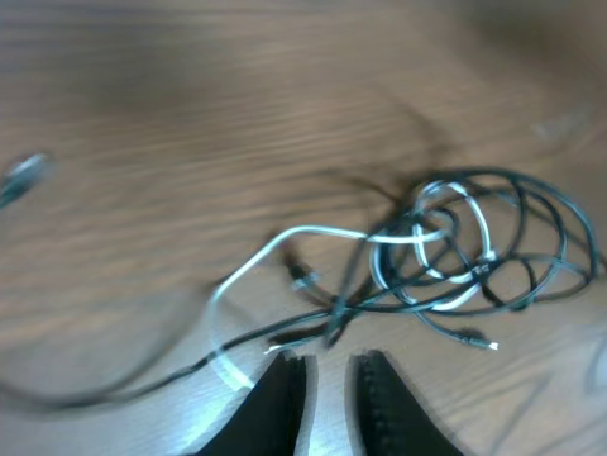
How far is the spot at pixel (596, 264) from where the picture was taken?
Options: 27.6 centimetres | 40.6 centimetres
40.6 centimetres
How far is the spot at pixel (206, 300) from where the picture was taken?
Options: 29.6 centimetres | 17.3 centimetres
29.6 centimetres
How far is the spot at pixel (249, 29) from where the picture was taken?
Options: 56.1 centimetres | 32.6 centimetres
32.6 centimetres
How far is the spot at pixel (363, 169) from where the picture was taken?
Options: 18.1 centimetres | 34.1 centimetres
34.1 centimetres
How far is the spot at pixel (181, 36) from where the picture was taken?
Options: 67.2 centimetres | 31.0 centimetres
31.0 centimetres
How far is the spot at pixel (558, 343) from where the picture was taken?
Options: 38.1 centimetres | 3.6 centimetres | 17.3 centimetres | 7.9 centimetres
38.1 centimetres
